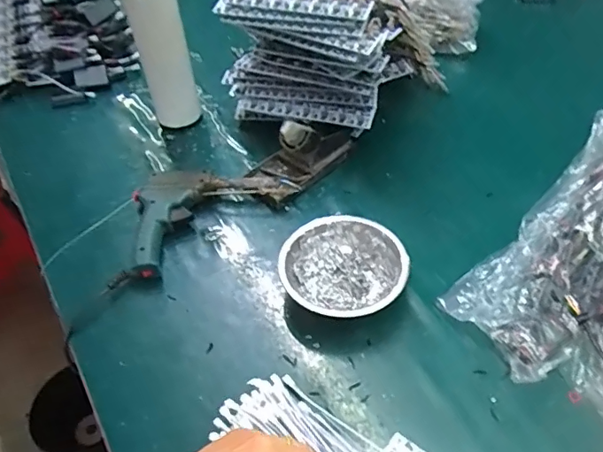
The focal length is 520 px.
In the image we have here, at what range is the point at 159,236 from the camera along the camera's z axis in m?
0.604

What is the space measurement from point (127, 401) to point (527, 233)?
0.444m

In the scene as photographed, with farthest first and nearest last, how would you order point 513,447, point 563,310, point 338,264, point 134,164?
point 134,164, point 338,264, point 563,310, point 513,447

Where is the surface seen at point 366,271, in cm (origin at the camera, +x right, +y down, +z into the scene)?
(7.0, 4.9, 56.8)

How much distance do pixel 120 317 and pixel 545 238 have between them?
1.514ft

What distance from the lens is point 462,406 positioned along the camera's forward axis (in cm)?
47.7

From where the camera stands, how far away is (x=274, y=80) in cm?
70.7

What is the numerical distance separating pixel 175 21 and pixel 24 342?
2.936 feet

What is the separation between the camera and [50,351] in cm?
124.0

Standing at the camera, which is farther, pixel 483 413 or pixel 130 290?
pixel 130 290

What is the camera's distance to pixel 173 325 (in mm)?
542

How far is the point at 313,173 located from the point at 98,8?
1.451ft

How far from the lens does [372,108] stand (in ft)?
2.288

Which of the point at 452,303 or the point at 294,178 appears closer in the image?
the point at 452,303

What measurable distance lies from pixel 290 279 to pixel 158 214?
18.7 cm

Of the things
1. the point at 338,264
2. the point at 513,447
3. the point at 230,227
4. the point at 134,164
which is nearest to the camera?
the point at 513,447

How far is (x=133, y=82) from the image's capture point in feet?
2.779

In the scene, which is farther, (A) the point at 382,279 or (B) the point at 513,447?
(A) the point at 382,279

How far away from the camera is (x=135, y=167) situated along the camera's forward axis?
71.8 centimetres

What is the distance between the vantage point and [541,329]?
500 millimetres

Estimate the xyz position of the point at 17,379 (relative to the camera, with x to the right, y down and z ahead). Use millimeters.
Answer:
(-683, 368, 1254)

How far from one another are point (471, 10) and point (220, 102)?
41.8cm

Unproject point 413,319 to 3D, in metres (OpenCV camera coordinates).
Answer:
(0.117, 0.098, 0.544)
